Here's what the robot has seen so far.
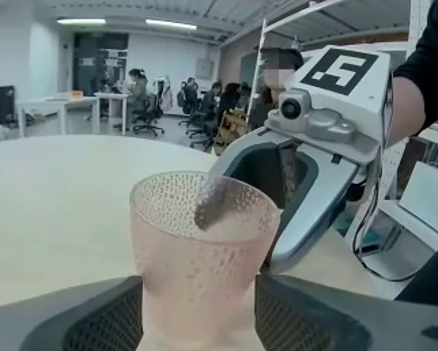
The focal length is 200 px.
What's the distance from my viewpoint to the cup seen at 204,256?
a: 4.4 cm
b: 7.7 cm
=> b: 7.7 cm
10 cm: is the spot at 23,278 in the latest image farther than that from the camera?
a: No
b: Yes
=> b: Yes
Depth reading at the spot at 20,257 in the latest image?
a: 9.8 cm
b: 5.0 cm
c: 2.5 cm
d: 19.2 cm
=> d: 19.2 cm
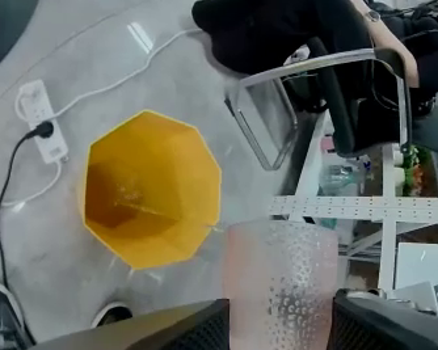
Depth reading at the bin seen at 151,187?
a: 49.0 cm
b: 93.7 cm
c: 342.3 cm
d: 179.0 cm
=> a: 49.0 cm
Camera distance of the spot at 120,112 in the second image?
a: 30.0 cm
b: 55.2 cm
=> b: 55.2 cm
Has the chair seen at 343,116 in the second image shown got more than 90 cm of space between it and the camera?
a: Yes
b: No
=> b: No
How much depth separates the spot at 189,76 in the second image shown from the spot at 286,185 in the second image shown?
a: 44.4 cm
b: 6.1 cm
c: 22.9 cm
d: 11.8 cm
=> a: 44.4 cm
